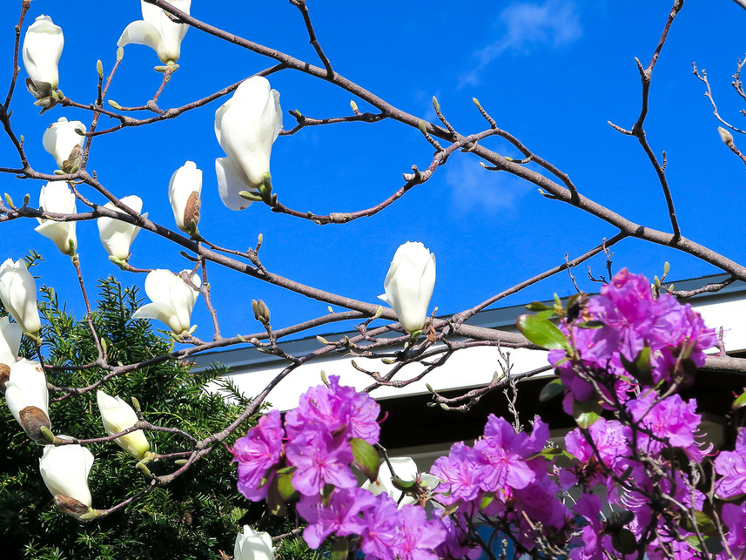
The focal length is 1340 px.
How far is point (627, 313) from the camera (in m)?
0.760
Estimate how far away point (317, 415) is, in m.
0.816
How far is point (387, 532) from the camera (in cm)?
82.8
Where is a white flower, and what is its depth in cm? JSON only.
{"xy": [246, 139], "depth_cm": 83.2}
